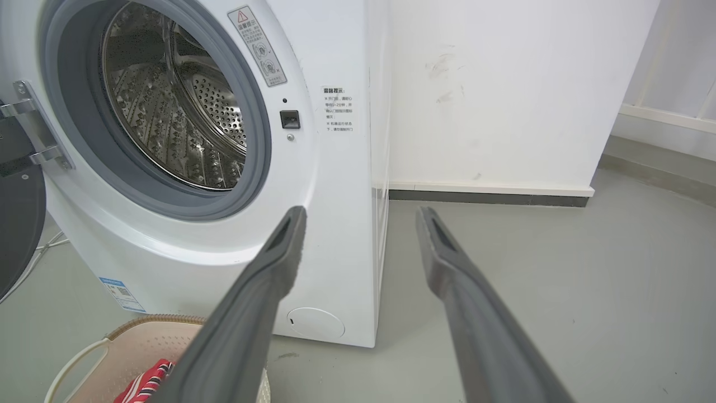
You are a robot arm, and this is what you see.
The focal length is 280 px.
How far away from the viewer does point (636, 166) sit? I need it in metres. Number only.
1.06

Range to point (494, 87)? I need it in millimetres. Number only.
804

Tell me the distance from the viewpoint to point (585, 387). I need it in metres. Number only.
0.47

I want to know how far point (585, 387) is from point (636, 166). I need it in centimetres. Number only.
103

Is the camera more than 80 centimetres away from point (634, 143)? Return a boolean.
True

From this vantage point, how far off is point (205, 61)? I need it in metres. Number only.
0.66

